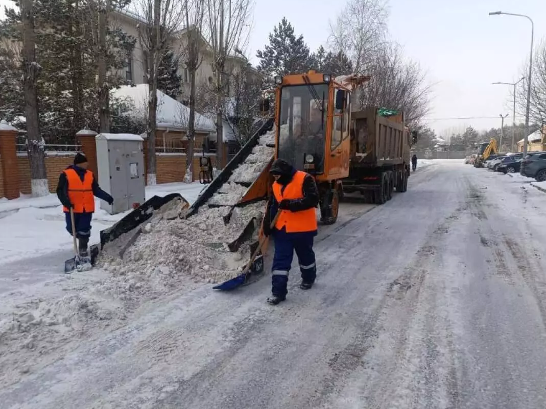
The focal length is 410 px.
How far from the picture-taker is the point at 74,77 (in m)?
17.7

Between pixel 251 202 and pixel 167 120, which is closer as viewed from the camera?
pixel 251 202

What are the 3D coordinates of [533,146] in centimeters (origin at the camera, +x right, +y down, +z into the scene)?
(3136, -703, 5008)

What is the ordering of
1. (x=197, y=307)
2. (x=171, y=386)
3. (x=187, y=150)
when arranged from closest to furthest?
(x=171, y=386) → (x=197, y=307) → (x=187, y=150)

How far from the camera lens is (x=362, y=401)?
2.81m

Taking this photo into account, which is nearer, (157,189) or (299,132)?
(299,132)

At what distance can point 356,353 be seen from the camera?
347cm

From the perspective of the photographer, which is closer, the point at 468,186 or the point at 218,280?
the point at 218,280

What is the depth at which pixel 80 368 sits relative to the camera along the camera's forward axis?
317cm

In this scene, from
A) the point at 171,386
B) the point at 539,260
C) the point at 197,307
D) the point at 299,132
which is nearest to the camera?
the point at 171,386

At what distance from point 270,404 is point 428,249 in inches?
202

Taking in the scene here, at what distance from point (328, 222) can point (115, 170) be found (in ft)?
17.7

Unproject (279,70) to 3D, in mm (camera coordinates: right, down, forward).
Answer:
(495, -11150, 34062)

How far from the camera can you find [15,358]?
3281 millimetres

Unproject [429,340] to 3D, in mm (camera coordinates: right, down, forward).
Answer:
(1413, 1229, 3699)

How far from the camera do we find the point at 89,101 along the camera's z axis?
1733 centimetres

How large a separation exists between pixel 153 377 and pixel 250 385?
74 cm

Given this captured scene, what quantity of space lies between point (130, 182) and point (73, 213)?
4.68m

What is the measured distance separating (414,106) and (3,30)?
2919 cm

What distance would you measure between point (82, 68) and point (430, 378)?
19.0 meters

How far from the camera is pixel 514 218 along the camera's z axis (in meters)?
10.2

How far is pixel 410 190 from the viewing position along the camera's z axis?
1781 cm

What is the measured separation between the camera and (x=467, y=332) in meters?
3.86
